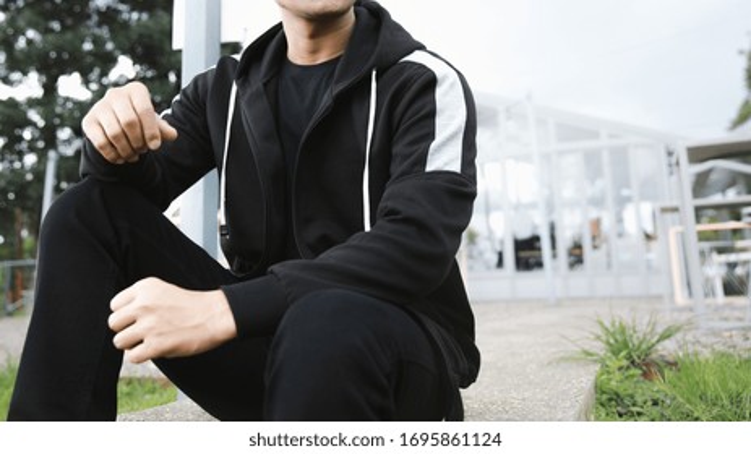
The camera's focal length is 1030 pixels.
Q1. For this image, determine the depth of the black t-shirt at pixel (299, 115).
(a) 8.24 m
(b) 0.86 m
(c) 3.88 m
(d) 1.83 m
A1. (d) 1.83 m

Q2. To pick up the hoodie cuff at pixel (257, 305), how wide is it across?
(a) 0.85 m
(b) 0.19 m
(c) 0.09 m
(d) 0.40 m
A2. (c) 0.09 m

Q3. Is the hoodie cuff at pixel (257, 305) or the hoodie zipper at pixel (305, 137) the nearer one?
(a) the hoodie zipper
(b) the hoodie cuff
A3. (b) the hoodie cuff

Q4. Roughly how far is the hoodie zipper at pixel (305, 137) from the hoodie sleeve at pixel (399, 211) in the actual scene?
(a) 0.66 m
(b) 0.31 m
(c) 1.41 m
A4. (b) 0.31 m

